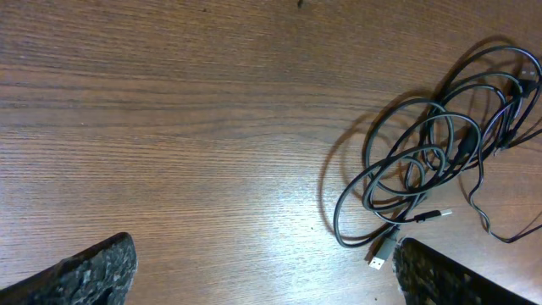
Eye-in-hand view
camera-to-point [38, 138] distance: 0.150 m
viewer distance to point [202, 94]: 0.170 m
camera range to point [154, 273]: 0.207 m
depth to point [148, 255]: 0.200 m
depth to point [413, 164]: 0.253 m
